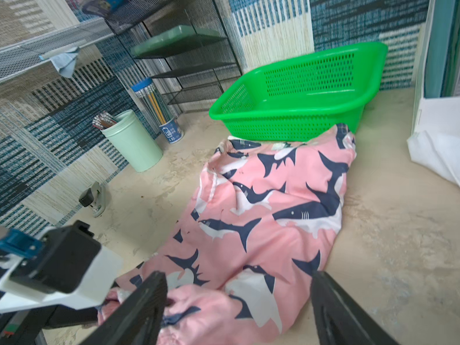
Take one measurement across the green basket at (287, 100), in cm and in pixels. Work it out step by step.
Actual size: about 35.0 cm
Edge pixels: (212, 118), (380, 82)
Size in the image = sqrt((380 - 212)^2 + (118 - 82)^2) = 172 px
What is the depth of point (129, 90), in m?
0.77
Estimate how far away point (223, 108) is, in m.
0.55
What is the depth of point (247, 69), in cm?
65.6
